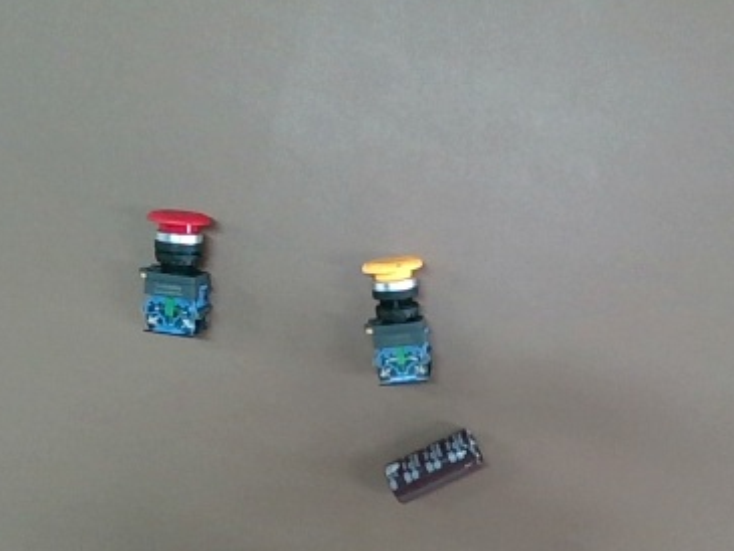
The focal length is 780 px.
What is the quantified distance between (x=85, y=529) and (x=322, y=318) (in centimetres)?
23.2

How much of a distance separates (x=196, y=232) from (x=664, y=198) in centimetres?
30.0

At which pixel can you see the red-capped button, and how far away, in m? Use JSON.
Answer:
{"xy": [179, 274], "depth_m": 0.519}

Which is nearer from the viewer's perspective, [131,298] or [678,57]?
[678,57]

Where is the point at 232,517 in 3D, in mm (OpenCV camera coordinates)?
(-95, 172, 552)

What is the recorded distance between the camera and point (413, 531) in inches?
21.03

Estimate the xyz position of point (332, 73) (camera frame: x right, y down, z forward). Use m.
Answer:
(-0.020, -0.127, 0.518)

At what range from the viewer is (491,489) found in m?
0.52

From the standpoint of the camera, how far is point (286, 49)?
0.52 metres

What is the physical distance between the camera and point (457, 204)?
0.51 m

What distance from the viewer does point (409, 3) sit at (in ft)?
1.66

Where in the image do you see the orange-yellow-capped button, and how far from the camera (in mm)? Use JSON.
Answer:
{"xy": [397, 314], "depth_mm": 500}

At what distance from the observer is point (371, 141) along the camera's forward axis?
518 mm

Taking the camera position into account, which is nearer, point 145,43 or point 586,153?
point 586,153

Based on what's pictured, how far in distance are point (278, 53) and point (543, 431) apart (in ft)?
0.99

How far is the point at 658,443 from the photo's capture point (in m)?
0.51

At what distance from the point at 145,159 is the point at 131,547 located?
27.1 centimetres

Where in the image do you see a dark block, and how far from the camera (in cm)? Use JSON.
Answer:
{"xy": [435, 465], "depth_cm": 50.6}

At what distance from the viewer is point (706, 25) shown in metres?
0.48
